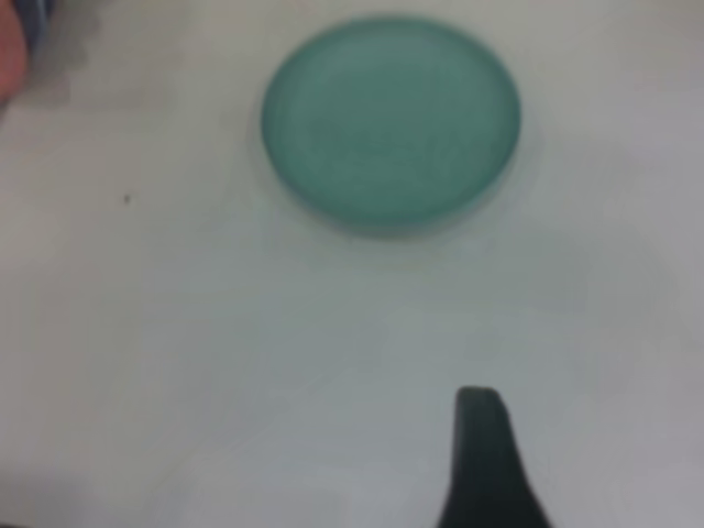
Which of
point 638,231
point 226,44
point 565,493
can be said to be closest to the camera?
point 565,493

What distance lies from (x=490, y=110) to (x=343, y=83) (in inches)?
4.82

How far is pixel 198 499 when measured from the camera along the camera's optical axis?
0.432m

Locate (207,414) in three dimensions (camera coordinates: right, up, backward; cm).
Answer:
(-9.4, -9.8, -45.5)

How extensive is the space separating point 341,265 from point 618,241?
20.3cm

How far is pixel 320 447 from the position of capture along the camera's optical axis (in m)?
0.441

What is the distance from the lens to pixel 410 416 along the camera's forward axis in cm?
44.6

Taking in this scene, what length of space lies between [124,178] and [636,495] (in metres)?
0.433

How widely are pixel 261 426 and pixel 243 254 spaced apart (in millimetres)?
130

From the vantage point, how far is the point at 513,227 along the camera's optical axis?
50.2cm

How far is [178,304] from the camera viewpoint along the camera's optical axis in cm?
49.0

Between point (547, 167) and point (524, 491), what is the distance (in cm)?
46.3

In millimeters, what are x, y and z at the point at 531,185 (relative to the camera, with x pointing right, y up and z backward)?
(143, 65, -516)

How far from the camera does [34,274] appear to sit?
507 mm

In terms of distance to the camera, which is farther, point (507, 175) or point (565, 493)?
point (507, 175)

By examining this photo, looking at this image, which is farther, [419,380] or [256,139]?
[256,139]

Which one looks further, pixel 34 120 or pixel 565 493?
pixel 34 120

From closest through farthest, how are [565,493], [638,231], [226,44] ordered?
[565,493] → [638,231] → [226,44]

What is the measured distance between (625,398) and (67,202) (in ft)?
1.427

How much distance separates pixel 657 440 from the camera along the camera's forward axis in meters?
0.431

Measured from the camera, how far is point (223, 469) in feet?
1.440

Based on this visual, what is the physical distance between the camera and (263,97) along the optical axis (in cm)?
56.7

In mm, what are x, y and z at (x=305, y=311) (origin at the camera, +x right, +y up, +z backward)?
(-29, -30, -482)
